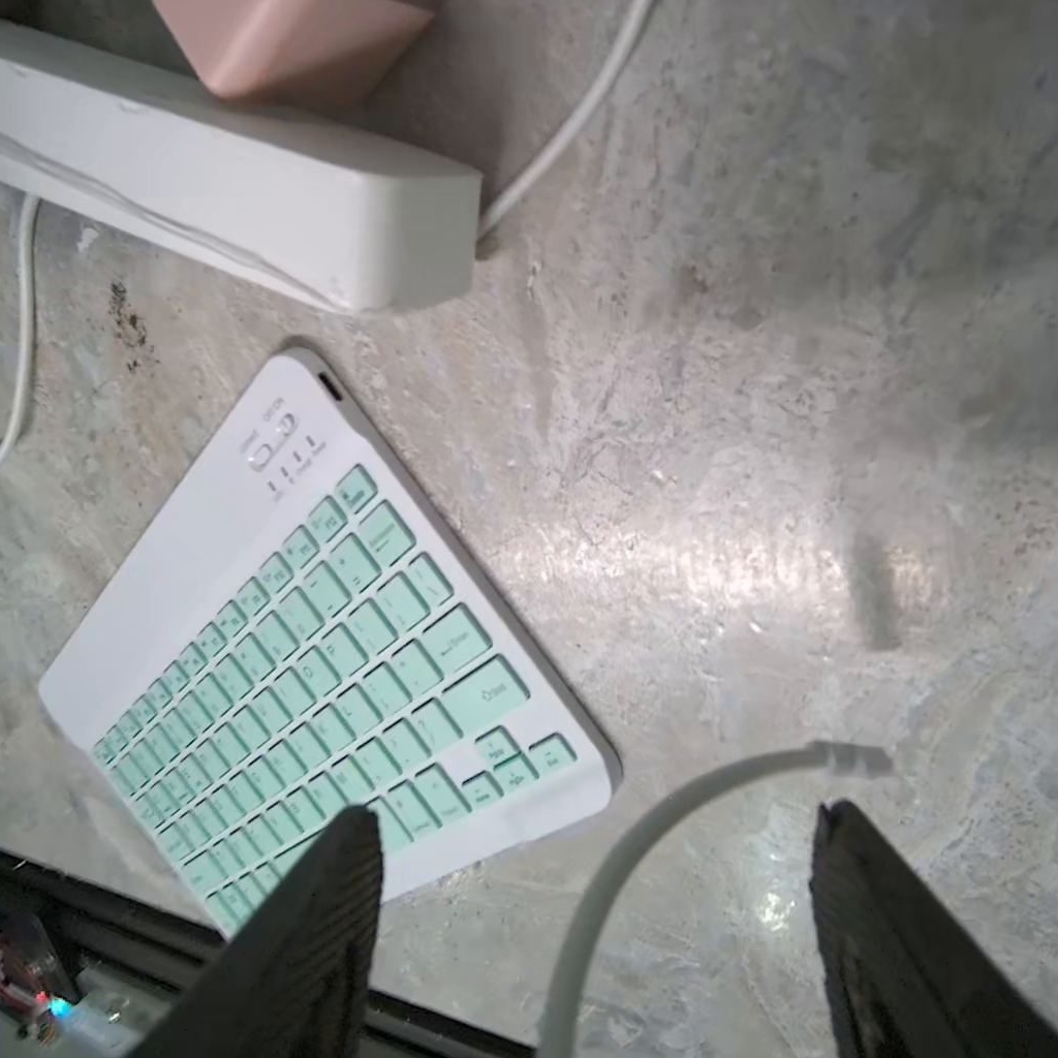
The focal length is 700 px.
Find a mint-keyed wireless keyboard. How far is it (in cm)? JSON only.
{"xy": [294, 666], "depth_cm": 23.5}
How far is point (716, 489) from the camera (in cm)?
16.0
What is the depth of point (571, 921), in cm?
22.9
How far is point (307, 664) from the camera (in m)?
0.230
